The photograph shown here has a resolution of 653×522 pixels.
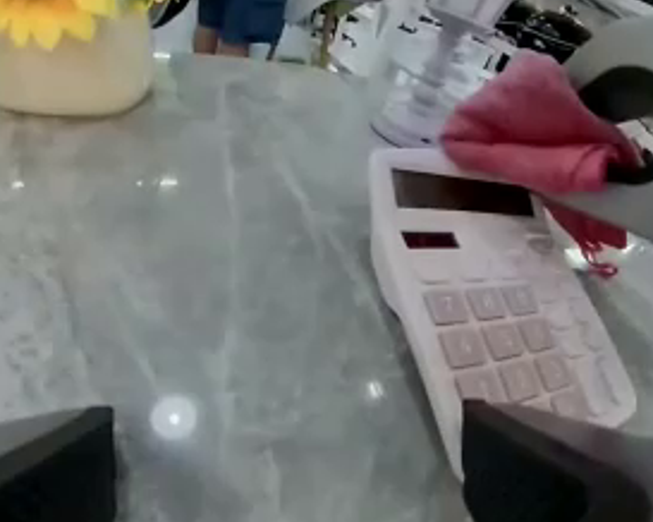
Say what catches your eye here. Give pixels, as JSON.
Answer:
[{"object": "clear glass", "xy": [455, 32]}]

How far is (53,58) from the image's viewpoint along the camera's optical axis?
0.163 meters

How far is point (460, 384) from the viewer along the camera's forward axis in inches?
4.80

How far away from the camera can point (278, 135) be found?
24.6 cm

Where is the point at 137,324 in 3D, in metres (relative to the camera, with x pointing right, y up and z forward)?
(-0.068, -0.024, 0.120)

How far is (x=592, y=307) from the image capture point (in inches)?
6.71

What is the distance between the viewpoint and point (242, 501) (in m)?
0.093

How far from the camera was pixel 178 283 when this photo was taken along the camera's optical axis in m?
0.138

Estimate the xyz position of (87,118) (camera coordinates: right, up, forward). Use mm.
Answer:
(-160, 95, 201)

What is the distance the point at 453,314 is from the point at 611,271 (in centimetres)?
20.3

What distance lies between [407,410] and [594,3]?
204.9 cm

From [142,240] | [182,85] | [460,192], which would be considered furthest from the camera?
[182,85]

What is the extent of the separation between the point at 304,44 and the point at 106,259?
2.243 meters

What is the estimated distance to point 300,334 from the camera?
5.47 inches

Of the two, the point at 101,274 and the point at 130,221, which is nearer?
the point at 101,274

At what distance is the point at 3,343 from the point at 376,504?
0.135 meters

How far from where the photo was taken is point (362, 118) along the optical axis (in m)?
0.311

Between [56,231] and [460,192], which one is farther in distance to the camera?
[460,192]
